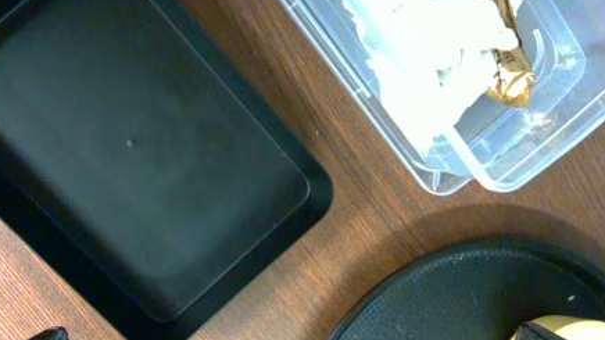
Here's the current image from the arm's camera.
Input: Is the camera closer to the spot at 515,215 than to the spot at 24,188?
[a] No
[b] Yes
Output: [a] No
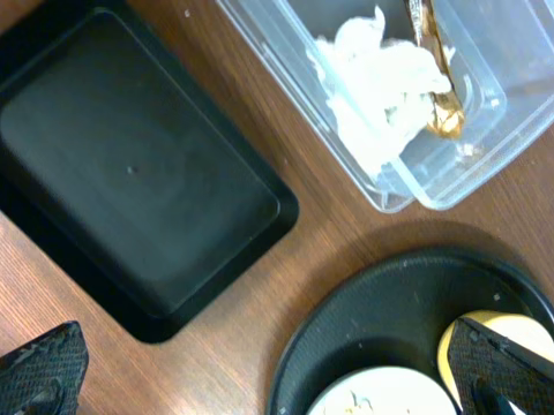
Input: Is the camera closer to the spot at 143,146 than to the spot at 397,354?
[a] Yes
[b] No
Output: [a] Yes
